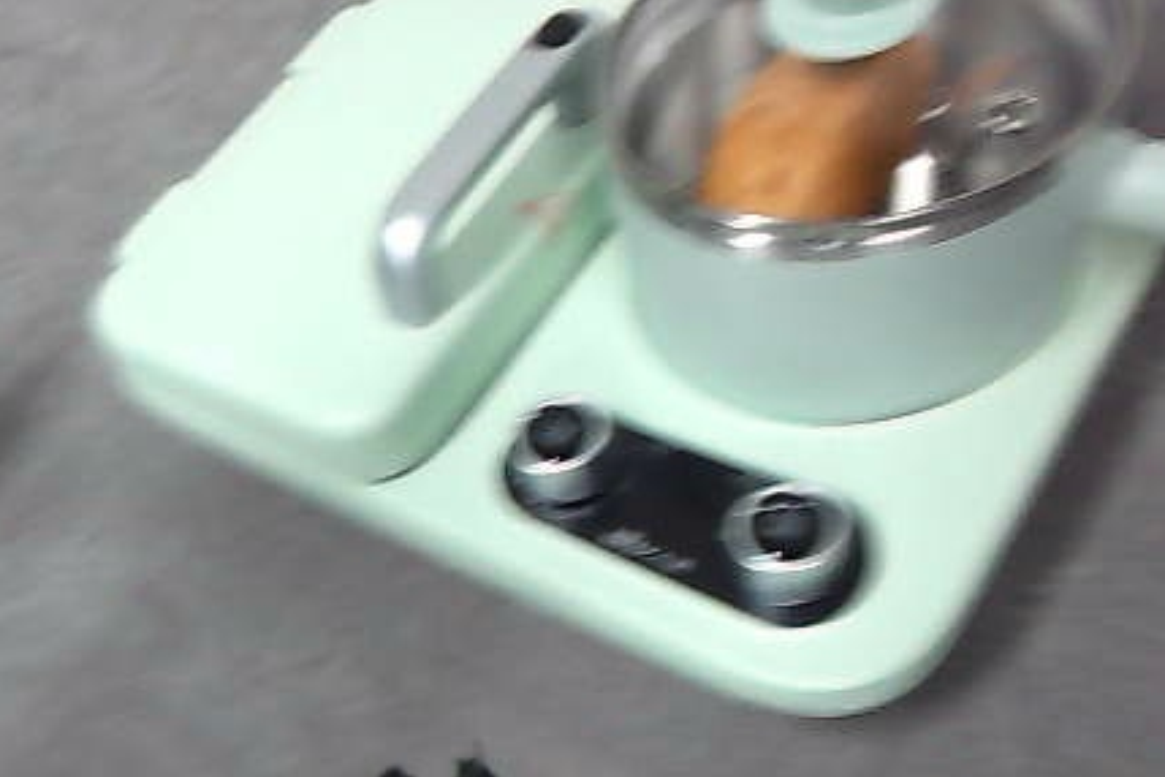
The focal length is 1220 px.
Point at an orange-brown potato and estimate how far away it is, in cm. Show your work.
Pixel: (816, 137)
Edges: (718, 129), (916, 129)
Apparent span = 916 - 718 = 198 px
Actual span: about 6.1 cm
Distance = focal length * actual span / apparent span = 1220 * 6.1 / 198 = 37.6 cm
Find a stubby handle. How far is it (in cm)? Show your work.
Pixel: (549, 69)
Edges: (386, 296), (594, 18)
Apparent span = sqrt((594 - 386)^2 + (296 - 18)^2) = 347 px
Actual span: about 13.1 cm
Distance = focal length * actual span / apparent span = 1220 * 13.1 / 347 = 46.1 cm
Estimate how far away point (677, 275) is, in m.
0.391
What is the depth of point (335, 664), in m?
0.479
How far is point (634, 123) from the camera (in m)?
0.403
